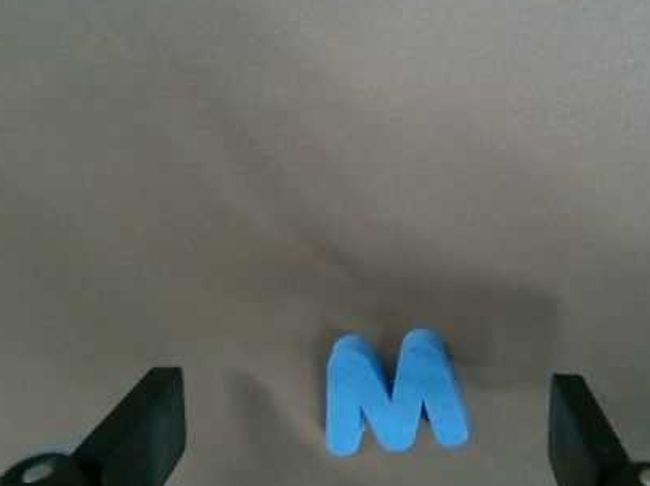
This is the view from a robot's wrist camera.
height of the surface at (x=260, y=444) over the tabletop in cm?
0.0 centimetres.

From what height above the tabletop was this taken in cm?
15.3 centimetres.

